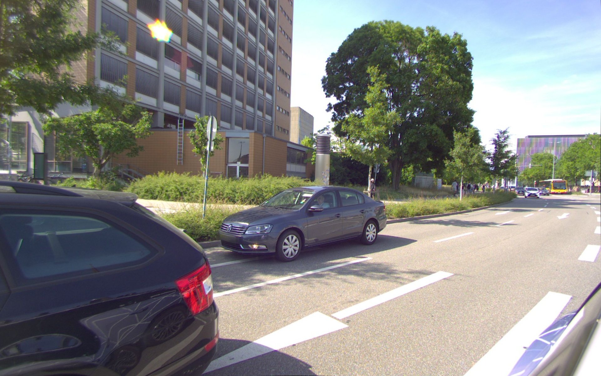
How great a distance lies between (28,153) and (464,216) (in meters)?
33.8

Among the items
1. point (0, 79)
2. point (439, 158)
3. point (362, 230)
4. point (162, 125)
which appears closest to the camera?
point (0, 79)

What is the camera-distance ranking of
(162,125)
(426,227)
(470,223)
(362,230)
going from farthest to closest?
1. (162,125)
2. (470,223)
3. (426,227)
4. (362,230)

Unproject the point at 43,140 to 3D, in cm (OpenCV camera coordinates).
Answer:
(-2126, -355, 2607)

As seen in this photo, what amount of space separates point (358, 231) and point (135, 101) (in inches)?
228

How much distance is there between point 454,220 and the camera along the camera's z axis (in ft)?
45.4

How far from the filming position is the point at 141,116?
24.3 metres

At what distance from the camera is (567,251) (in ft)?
23.8

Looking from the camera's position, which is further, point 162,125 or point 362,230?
point 162,125

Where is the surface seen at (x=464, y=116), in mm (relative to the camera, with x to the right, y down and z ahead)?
(16471, -6360, 30400)

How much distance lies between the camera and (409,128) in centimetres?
2928

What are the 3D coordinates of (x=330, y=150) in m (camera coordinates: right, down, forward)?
(2.60, -2.50, 24.17)

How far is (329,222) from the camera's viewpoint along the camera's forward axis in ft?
22.2

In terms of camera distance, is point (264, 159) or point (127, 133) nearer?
point (127, 133)

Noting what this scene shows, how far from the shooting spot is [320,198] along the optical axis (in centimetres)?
736

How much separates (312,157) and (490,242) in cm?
1641

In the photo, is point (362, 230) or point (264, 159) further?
point (264, 159)

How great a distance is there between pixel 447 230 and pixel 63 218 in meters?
11.0

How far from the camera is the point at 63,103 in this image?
277 inches

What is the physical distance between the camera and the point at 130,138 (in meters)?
22.8

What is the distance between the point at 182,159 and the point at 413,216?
19357mm

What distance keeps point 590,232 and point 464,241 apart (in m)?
5.71

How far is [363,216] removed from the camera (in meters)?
7.65
